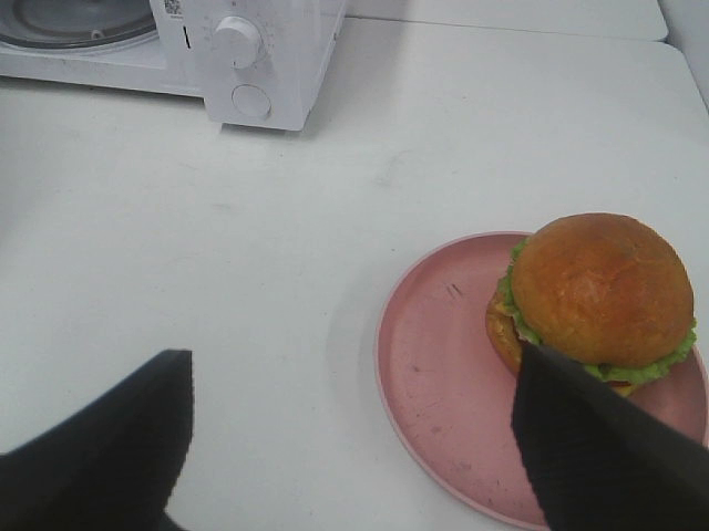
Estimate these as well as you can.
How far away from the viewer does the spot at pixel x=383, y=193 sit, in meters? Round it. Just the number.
0.49
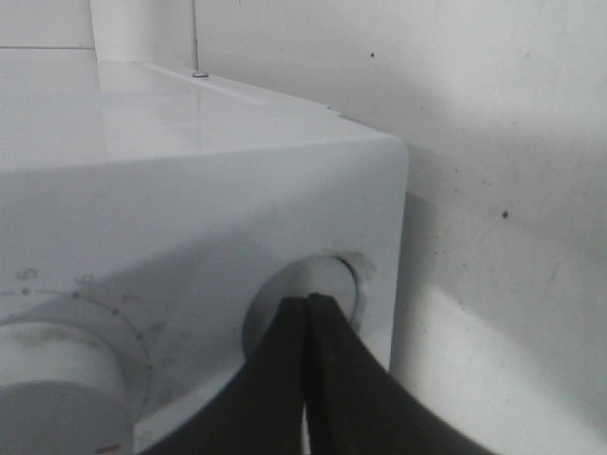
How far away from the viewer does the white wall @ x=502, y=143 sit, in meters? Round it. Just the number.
0.11
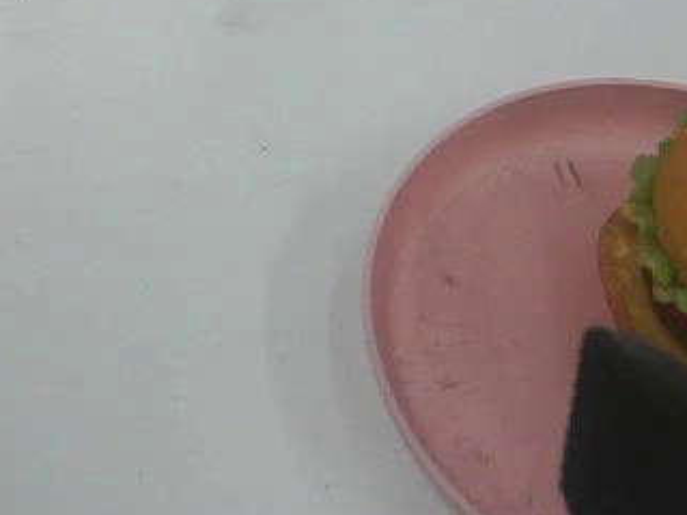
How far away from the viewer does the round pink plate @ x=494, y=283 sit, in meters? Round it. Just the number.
0.41
